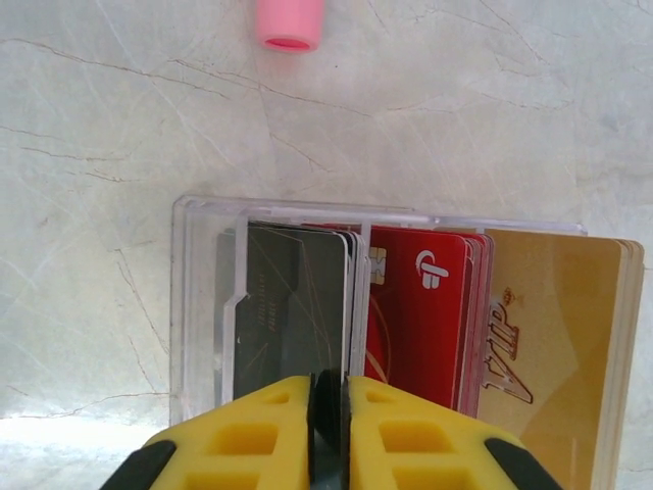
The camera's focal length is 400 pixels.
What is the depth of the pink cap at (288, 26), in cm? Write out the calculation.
Real size ≈ 2.2 cm
Endpoints: (255, 26), (321, 26)
Size in pixels = 321 - 255 = 66 px
Depth = focal length * real size / size in pixels = 400 * 2.2 / 66 = 13.3 cm
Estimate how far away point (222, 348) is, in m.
0.150
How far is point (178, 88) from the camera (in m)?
0.137
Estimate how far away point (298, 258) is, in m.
0.100
